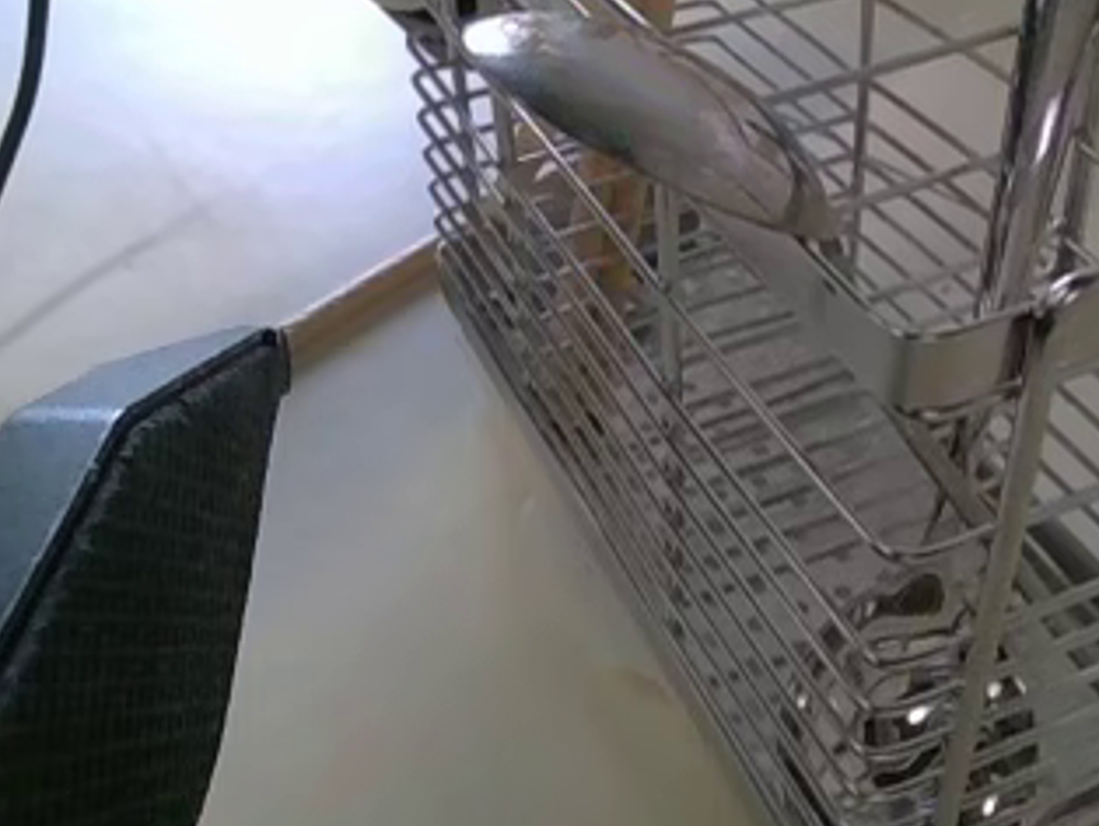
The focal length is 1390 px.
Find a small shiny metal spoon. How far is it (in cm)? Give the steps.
Location: (617, 89)
Edge pixels: (488, 20), (828, 200)
Apparent span = √((828 − 488)² + (200 − 20)²) = 385 px
Physical span ≈ 4.5 cm
Depth = focal length × physical span ÷ apparent span = 1390 × 4.5 ÷ 385 = 16.2 cm
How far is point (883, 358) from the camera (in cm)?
15.1
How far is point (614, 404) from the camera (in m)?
0.275
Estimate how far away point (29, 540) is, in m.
0.068
